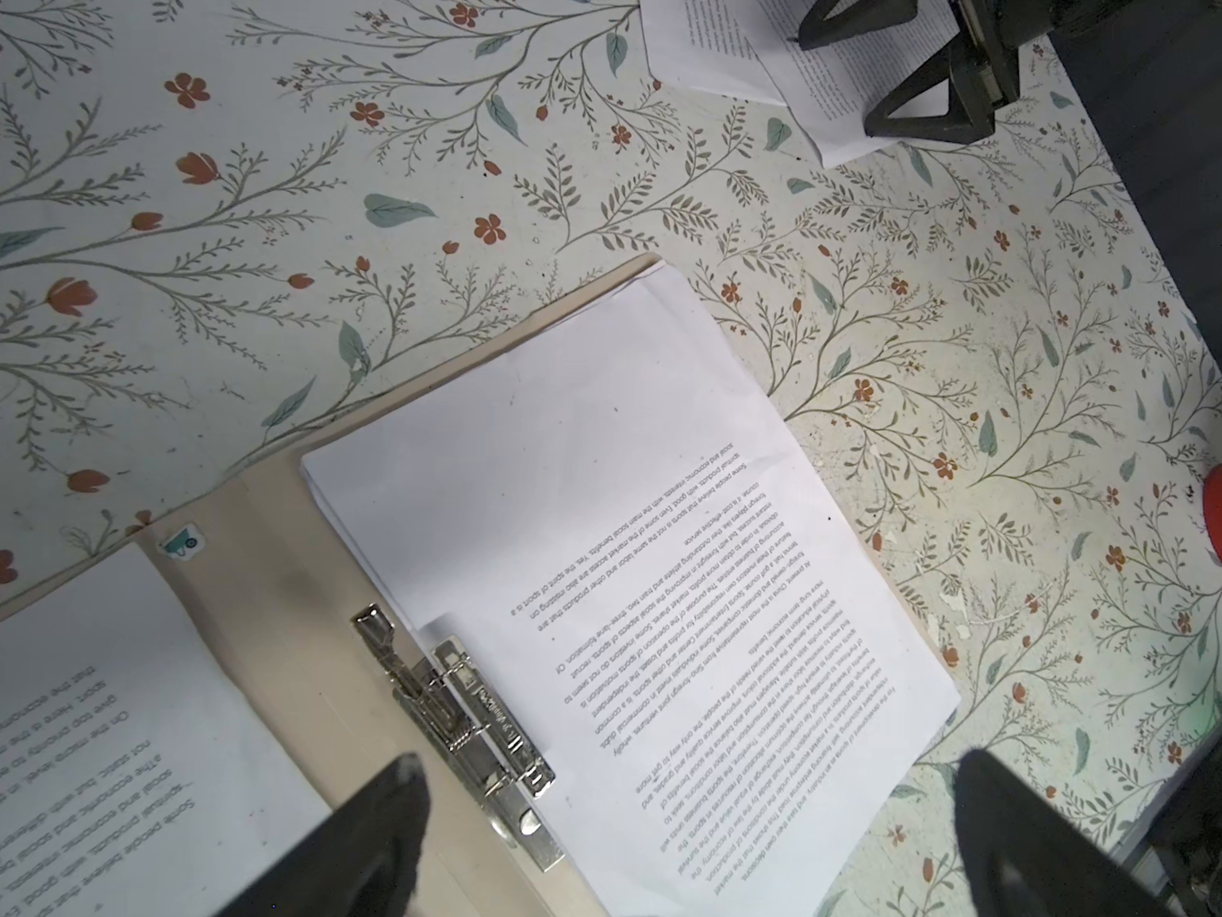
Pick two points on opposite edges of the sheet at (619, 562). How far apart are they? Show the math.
Physical span: about 29.9 cm
Opposite edges: (484, 364), (834, 874)
Span in pixels = sqrt((834 - 484)^2 + (874 - 364)^2) = 619 px
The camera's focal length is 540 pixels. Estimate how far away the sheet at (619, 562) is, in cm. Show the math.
Depth = focal length * physical span / span in pixels = 540 * 29.9 / 619 = 26.1 cm
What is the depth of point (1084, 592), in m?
0.38
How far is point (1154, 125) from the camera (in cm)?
54.4
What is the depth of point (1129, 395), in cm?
45.2
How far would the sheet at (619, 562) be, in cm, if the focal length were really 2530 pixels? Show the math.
Depth = focal length * physical span / span in pixels = 2530 * 29.9 / 619 = 122.2 cm
